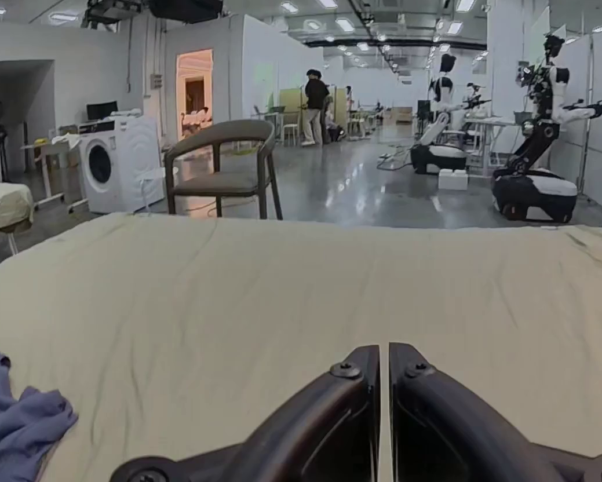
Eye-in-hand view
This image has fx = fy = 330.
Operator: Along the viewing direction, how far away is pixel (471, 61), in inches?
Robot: 233.1 in
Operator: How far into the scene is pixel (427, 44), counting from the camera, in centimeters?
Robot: 616.8 cm
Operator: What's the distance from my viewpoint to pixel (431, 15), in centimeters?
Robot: 614.8 cm
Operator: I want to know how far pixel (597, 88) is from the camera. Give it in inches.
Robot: 76.0 in
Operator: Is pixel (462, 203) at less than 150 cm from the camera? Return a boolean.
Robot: False
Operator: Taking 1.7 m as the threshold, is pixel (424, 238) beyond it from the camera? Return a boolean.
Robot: False
